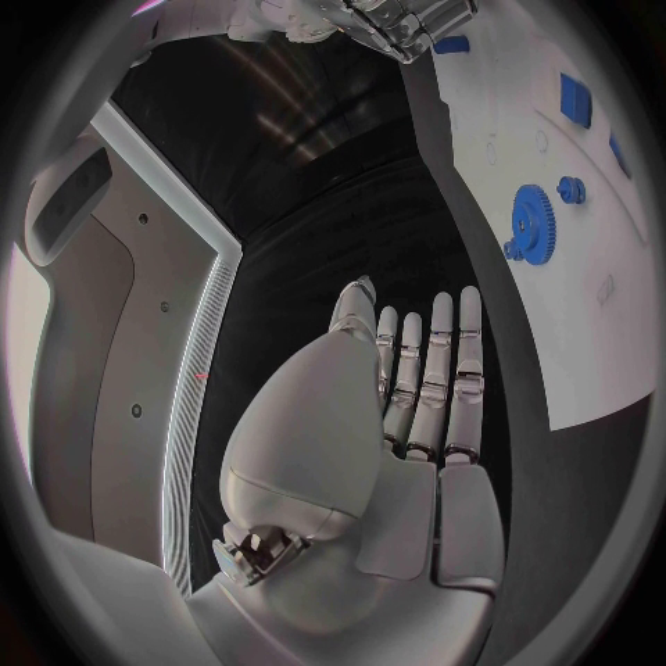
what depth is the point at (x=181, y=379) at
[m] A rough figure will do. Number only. 1.05
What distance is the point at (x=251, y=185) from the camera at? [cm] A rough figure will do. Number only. 105
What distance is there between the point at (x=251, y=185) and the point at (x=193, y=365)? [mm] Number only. 1107
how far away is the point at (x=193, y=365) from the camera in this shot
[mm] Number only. 1131
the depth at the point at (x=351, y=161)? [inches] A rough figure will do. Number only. 36
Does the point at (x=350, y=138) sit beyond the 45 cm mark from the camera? Yep
